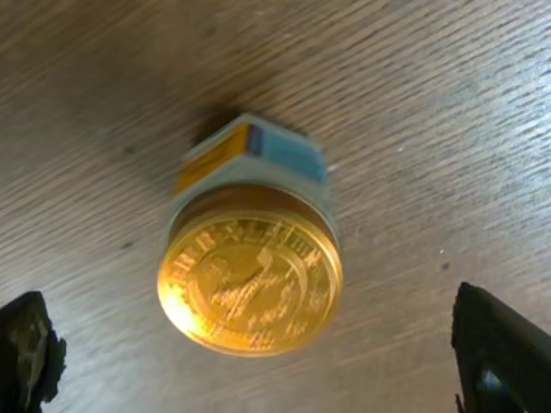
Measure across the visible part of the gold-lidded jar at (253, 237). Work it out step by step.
True size ≈ 3.6 cm
Edge pixels: (173, 218), (339, 259)
Size in the image = sqrt((339 - 173)^2 + (259 - 218)^2) = 171 px
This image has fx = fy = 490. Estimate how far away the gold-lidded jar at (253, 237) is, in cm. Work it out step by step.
Distance from the camera = focal length * true size / size in the image = 490 * 3.6 / 171 = 10.3 cm
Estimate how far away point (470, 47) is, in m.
0.129
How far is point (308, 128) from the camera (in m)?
0.141
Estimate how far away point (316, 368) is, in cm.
17.9
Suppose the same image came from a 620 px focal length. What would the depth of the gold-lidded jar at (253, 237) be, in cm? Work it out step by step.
Distance from the camera = focal length * true size / size in the image = 620 * 3.6 / 171 = 13.1 cm
